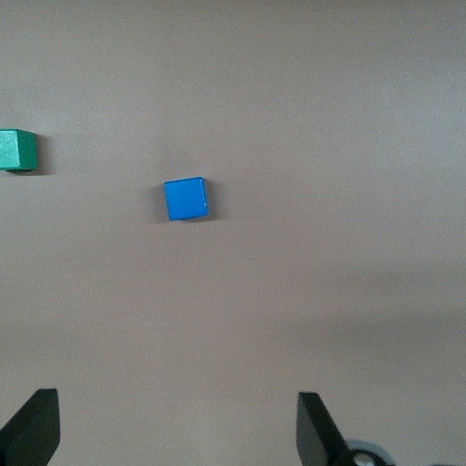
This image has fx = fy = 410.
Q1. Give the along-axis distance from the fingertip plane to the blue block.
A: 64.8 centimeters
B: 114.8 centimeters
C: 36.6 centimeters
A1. C

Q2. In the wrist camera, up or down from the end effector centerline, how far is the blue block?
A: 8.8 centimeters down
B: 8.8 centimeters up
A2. B

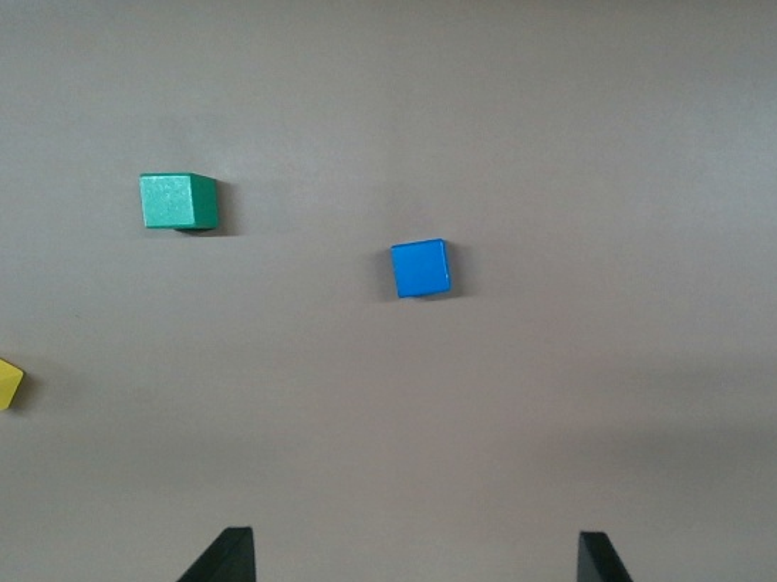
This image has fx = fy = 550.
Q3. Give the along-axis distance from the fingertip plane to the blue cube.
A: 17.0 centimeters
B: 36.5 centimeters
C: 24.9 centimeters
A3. B

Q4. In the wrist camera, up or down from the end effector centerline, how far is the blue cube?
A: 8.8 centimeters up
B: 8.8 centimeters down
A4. A

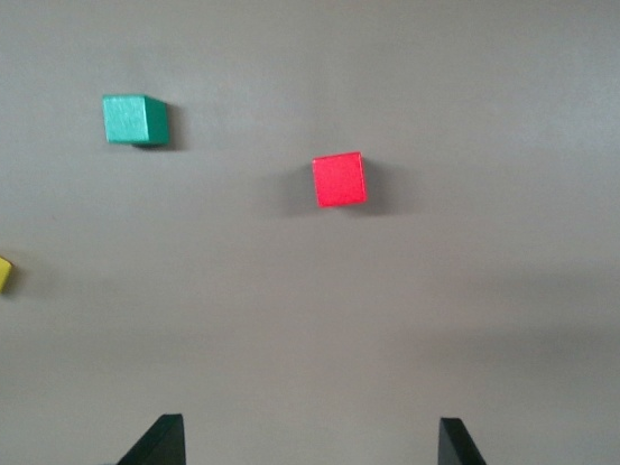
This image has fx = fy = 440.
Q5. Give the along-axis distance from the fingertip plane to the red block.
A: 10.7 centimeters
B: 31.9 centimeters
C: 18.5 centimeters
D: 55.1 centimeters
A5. B

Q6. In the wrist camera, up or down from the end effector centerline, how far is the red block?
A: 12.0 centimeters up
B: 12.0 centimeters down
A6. A

